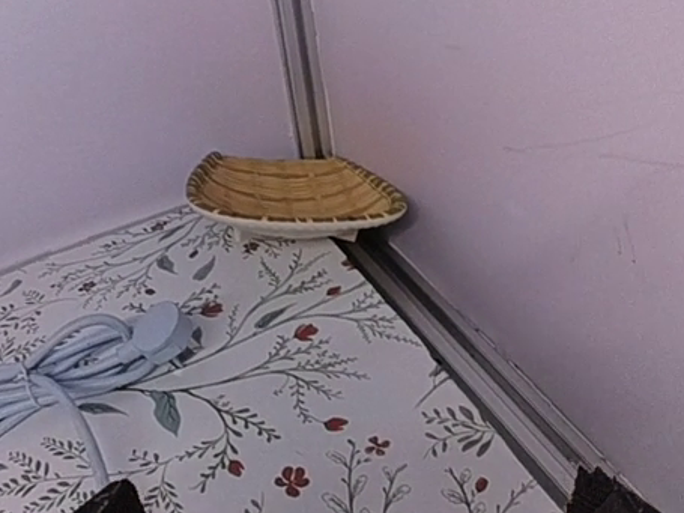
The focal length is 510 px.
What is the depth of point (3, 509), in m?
0.22
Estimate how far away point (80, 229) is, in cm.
46.4
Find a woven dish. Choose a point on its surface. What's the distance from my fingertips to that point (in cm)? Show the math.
Where the fingertips would meet: pixel (358, 512), depth ≈ 9.3 cm
Woven dish: pixel (274, 199), depth ≈ 44.5 cm
Ahead = object depth - fingertip depth = 44.5 - 9.3 = 35.2 cm
Right of the fingertips ≈ -6.9 cm
Down from the fingertips ≈ -9.7 cm
Total distance = √(ahead² + right² + down²) = √(35.2² + (-6.9)² + (-9.7)²) = 37.2 cm
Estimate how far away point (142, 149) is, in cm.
46.0
